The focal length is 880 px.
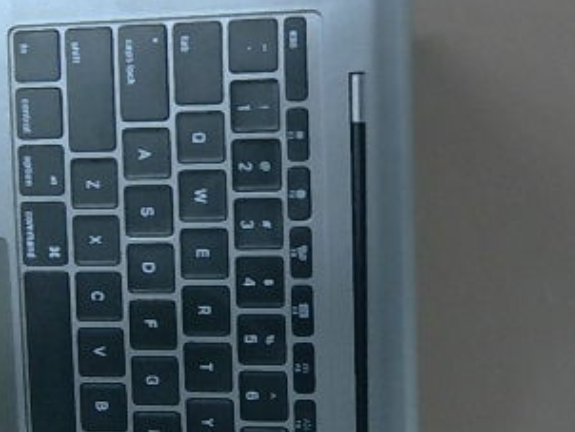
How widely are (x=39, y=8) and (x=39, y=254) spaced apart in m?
0.079

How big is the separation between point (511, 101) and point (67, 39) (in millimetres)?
153

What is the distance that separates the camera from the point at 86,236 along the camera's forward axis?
29.0 centimetres

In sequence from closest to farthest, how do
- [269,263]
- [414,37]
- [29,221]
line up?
[269,263], [29,221], [414,37]

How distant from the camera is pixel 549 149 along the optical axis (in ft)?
1.036

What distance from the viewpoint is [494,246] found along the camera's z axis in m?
0.323

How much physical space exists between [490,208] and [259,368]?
0.107 meters

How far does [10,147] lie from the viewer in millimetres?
295

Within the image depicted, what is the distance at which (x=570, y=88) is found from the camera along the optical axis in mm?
312

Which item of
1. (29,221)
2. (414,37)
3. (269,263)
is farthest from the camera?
(414,37)

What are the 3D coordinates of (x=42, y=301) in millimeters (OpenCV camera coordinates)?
(-81, 28, 294)

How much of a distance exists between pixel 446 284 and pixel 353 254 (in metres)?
0.074

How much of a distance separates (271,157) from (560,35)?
11.6 cm

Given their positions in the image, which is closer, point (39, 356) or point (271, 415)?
point (271, 415)

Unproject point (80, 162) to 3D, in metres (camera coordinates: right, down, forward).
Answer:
(-0.067, -0.017, 0.290)

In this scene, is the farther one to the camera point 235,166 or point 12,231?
point 12,231

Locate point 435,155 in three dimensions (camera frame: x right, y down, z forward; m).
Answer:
(0.054, -0.022, 0.320)

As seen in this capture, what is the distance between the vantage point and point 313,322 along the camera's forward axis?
0.270 m

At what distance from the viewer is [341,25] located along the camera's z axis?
0.266 meters

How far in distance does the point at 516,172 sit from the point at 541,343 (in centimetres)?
6.5

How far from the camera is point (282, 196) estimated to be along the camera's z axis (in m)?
0.272

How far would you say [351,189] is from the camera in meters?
0.265
